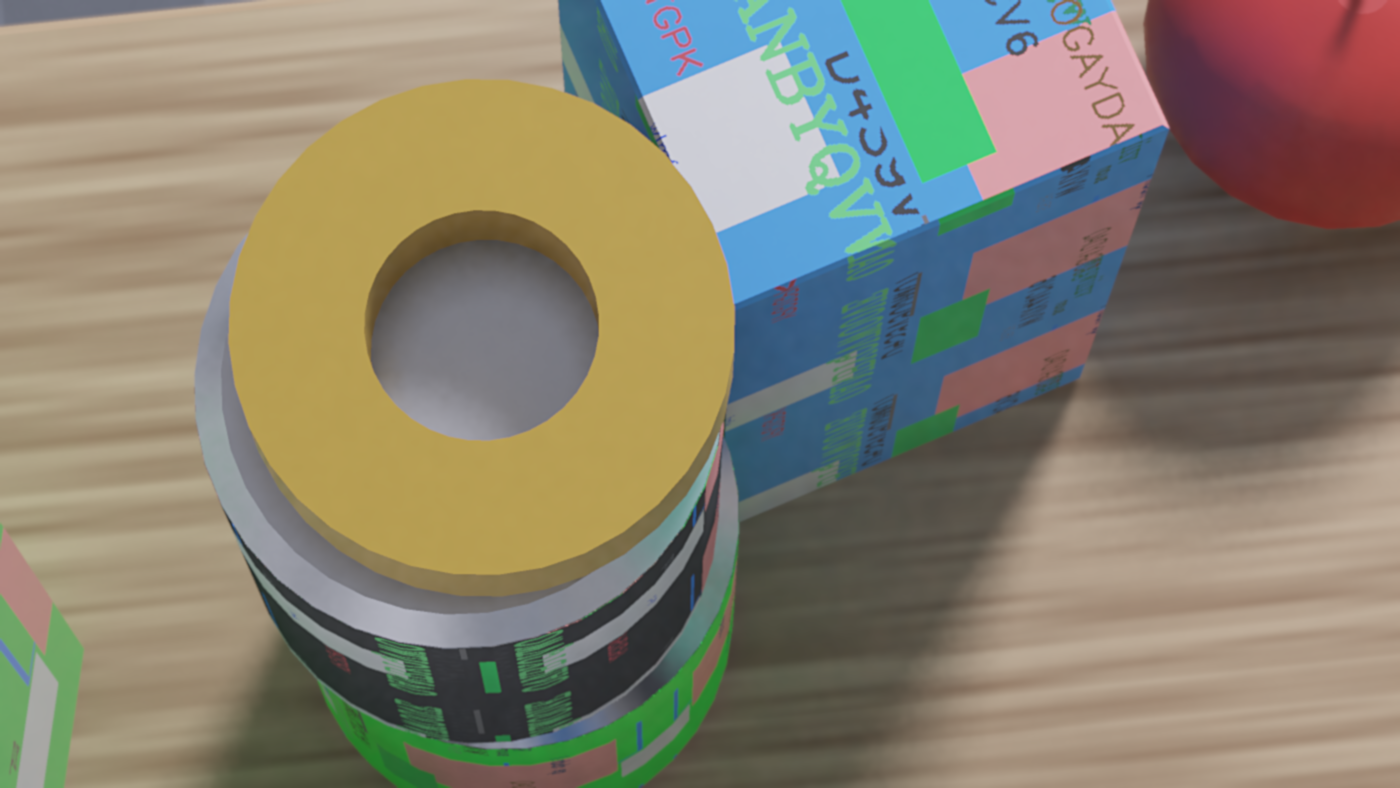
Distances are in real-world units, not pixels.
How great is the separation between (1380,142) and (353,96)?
0.186 meters

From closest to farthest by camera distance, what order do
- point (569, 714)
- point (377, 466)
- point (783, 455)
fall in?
point (377, 466) < point (569, 714) < point (783, 455)

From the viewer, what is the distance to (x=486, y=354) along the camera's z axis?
2.702ft

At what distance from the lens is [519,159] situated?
80.9cm

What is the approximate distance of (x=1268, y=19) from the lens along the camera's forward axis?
0.998 meters

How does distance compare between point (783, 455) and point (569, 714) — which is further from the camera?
point (783, 455)

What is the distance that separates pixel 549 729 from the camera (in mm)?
915

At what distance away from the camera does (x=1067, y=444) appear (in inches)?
41.16

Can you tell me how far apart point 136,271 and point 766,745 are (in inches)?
5.51

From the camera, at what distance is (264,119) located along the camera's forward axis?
3.464 feet

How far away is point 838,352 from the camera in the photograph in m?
0.922

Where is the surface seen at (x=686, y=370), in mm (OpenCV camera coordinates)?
(-2, -3, 804)

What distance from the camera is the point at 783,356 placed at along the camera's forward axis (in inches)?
35.67

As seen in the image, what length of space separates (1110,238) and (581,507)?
15.5 cm

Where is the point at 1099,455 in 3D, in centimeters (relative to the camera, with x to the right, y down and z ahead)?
(7.0, 1.1, 104.5)

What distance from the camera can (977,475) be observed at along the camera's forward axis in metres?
1.044

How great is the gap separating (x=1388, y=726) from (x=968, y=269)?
0.175 m

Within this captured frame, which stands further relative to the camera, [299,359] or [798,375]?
[798,375]

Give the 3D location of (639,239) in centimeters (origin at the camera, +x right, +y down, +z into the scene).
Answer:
(-0.8, -2.1, 80.7)

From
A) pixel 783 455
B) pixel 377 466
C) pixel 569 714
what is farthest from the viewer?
pixel 783 455

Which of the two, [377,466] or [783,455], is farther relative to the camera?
[783,455]

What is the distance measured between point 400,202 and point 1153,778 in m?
0.273
